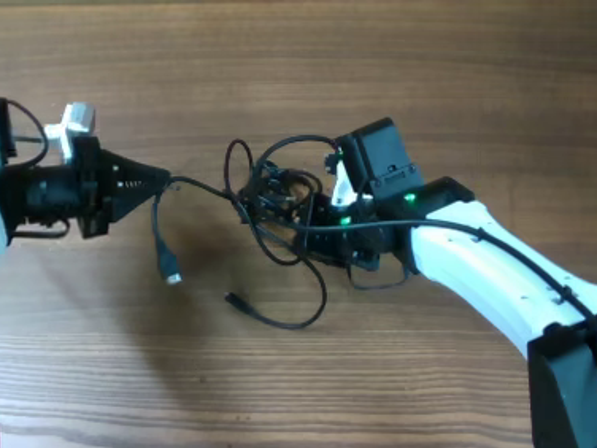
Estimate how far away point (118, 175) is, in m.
0.794
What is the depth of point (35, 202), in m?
0.727
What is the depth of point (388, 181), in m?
0.685
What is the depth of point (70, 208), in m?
0.745
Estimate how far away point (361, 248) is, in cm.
75.7
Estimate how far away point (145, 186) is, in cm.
77.7
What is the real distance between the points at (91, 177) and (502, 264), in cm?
40.0
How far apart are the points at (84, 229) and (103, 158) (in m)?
0.079
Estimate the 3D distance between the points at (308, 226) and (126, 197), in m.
0.195
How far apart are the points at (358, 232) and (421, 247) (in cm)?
14.4
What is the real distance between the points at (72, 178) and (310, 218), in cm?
25.2
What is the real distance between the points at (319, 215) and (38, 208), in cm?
29.4
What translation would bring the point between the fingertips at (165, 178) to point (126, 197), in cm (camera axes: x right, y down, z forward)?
-3.7, 2.6, -4.1
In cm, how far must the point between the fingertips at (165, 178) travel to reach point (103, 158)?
7.2
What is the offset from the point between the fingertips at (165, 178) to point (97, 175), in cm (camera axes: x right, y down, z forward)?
-6.5, 0.3, -4.6
